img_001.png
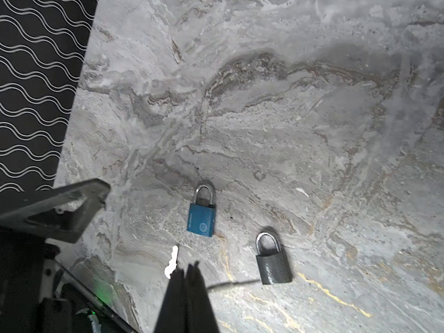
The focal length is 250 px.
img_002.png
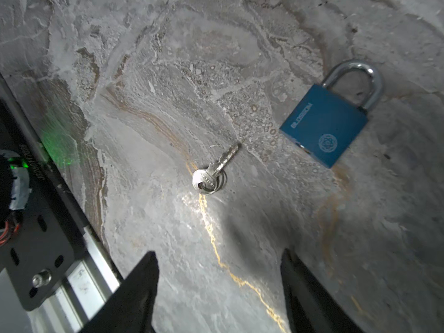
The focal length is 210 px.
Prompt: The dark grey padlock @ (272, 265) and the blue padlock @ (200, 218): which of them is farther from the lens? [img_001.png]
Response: The farther one is the blue padlock.

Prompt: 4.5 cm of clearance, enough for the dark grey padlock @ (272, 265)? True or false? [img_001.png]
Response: true

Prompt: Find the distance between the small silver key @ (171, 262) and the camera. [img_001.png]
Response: Looks like 35.4 cm.

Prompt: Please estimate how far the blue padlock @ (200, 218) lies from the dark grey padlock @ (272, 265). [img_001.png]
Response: They're about 9.9 cm apart.

